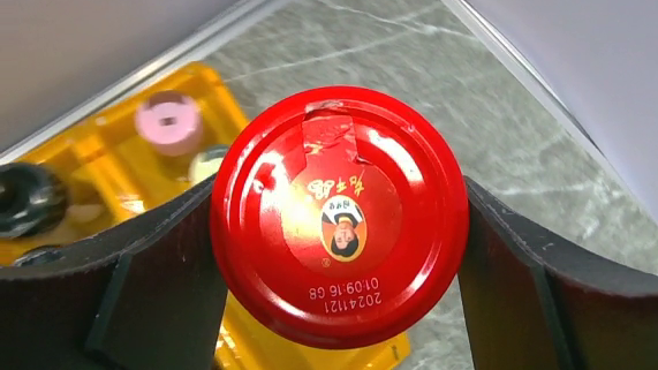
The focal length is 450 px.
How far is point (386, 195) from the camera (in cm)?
11.0
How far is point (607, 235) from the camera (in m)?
0.533
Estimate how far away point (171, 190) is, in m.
0.447
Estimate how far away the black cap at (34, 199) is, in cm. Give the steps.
Real span ≈ 5.2 cm
Opposite edges: (34, 164), (34, 235)
Apparent span = 235 - 164 = 71 px
Distance = focal length · real span / apparent span = 450 · 5.2 / 71 = 33.0 cm
